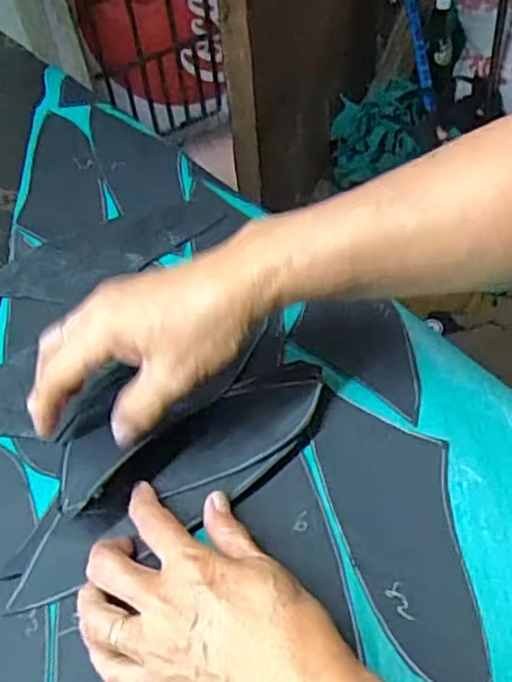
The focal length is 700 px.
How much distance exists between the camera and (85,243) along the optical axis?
0.53 metres

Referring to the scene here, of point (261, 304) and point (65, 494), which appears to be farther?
point (65, 494)

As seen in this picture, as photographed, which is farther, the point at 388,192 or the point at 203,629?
the point at 388,192

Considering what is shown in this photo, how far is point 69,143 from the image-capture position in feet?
1.96

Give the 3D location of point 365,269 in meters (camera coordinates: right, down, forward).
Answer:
(0.053, -0.035, 0.342)

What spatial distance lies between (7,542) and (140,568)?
110 millimetres

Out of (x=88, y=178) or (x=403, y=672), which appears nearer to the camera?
(x=403, y=672)

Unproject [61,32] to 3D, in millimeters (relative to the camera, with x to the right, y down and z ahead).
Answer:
(-383, -606, 1370)

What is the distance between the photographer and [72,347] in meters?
0.35

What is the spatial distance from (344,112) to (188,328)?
56.11 inches

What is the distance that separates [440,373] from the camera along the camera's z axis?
449mm

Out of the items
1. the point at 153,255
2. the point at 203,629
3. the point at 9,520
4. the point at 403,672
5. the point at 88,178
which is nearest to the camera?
the point at 203,629

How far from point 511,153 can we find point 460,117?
1325 millimetres

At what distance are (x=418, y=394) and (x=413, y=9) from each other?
1.46 meters

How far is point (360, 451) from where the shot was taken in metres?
0.41

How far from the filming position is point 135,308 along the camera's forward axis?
0.35m

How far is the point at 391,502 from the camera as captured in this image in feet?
1.30

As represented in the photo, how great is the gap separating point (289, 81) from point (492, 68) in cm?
60.6

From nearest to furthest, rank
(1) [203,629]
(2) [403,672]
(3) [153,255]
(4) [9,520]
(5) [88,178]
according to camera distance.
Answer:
(1) [203,629]
(2) [403,672]
(4) [9,520]
(3) [153,255]
(5) [88,178]

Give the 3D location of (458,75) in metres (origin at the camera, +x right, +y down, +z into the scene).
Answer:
(0.459, -0.602, 1.607)

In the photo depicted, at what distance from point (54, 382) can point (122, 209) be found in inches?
8.95

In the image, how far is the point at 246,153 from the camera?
50.38 inches

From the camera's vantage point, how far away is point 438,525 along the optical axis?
1.265 feet
